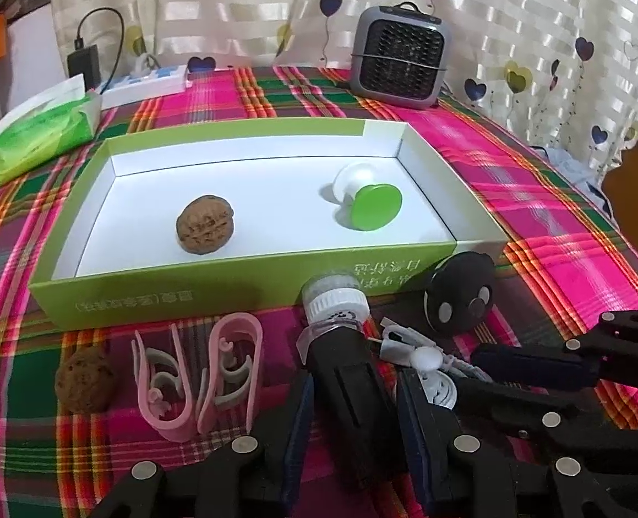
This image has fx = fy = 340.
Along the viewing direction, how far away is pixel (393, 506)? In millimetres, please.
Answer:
Roughly 98 millimetres.
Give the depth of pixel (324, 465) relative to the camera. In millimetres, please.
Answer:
Roughly 109 millimetres.
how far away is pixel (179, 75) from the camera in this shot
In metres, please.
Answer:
Roughly 0.376 metres.
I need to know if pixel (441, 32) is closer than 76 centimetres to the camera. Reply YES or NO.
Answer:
YES.
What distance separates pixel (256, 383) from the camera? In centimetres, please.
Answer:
Roughly 11.5 centimetres.
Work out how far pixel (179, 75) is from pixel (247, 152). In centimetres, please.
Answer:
Roughly 24.6 centimetres.
